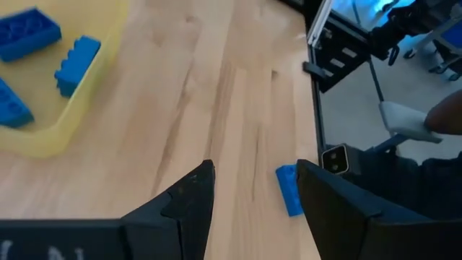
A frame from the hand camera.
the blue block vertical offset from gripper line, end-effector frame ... 11.4 centimeters down
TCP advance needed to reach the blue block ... 15.7 centimeters
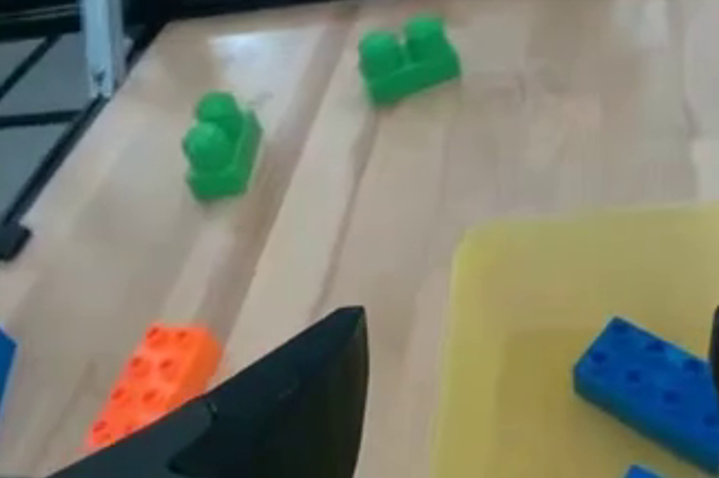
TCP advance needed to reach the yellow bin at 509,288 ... 17.0 centimeters
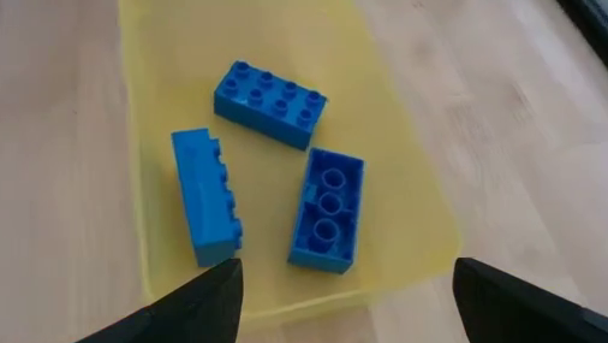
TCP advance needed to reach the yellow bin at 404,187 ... 14.4 centimeters
